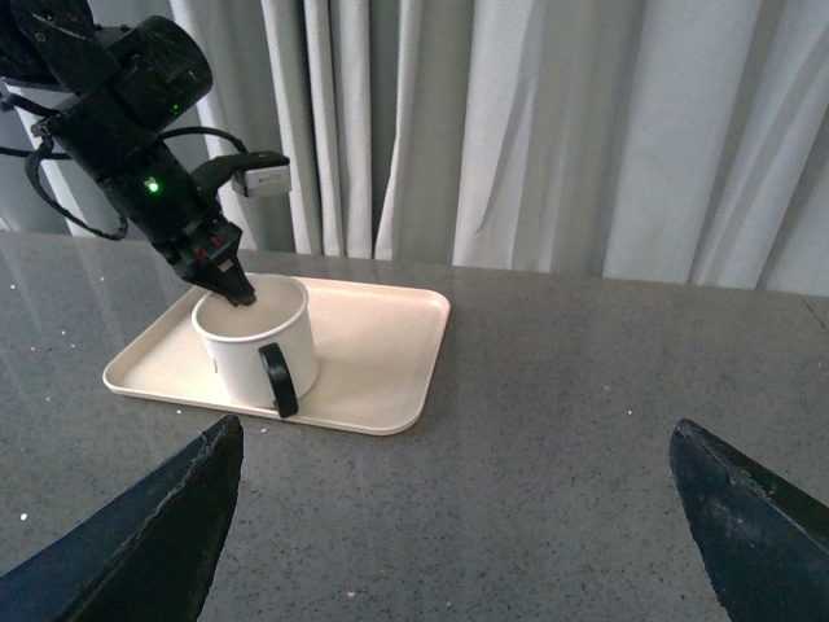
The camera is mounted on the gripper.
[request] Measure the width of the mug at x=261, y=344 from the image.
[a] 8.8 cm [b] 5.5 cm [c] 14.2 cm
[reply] a
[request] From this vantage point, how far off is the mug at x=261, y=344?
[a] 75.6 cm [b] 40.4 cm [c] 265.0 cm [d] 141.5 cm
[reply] b
